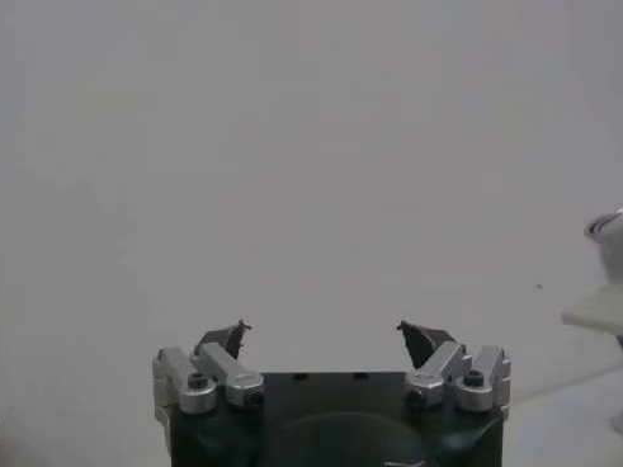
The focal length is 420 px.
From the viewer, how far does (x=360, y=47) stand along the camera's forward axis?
1.684 feet

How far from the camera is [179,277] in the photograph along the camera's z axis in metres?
0.513

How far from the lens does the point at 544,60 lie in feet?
1.723

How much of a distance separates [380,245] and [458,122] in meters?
0.182

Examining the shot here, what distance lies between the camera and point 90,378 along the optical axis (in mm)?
509

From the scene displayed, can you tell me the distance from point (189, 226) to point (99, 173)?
0.417ft

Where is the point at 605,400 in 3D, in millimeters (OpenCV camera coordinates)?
(337, 191, 481)

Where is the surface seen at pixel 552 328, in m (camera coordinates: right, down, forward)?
(0.310, 0.121, 0.541)

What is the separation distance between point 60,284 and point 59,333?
0.060m

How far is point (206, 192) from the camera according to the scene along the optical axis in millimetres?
511

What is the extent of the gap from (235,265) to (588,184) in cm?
45.6

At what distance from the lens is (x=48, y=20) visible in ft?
1.609

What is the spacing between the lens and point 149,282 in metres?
0.511

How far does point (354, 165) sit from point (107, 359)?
39.1 centimetres

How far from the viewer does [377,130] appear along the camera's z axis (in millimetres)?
519

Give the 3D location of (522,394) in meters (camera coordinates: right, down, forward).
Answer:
(0.271, 0.206, 0.539)

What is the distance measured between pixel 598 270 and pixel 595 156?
14.4cm

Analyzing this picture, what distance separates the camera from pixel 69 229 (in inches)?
19.81
